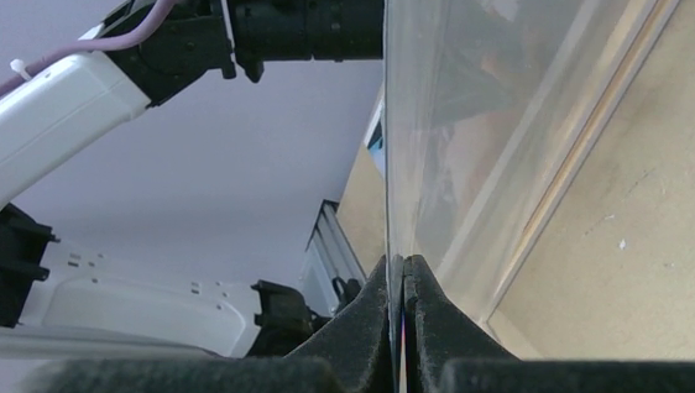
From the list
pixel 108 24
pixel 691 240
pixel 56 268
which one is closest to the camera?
pixel 691 240

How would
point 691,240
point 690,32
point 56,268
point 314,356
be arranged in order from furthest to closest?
1. point 56,268
2. point 690,32
3. point 691,240
4. point 314,356

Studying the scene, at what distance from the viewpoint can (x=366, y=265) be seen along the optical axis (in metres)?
0.687

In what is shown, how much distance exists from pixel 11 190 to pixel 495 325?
0.378 m

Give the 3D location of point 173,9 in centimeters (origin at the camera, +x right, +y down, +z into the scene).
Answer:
(-11.1, -12.1, 36.3)

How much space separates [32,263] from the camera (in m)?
0.458

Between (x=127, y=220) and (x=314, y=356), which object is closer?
(x=314, y=356)

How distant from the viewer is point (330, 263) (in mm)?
792

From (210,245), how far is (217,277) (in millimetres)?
59

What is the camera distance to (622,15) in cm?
35.2

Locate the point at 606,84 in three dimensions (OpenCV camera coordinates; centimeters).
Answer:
(18.3, -7.9, 36.2)

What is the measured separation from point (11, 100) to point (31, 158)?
0.041 metres

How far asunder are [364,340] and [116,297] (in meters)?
0.451

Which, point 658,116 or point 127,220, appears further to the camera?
point 127,220

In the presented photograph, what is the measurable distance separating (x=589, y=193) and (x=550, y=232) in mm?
44

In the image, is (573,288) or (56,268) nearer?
(573,288)

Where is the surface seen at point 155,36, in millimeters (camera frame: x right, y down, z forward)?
(-124, -104, 368)

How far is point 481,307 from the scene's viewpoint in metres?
0.447

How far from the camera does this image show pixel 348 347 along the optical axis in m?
0.082

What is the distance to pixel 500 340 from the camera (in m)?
0.420

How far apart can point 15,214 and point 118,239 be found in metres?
0.352

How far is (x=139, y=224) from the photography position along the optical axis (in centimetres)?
80.8

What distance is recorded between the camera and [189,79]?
388mm
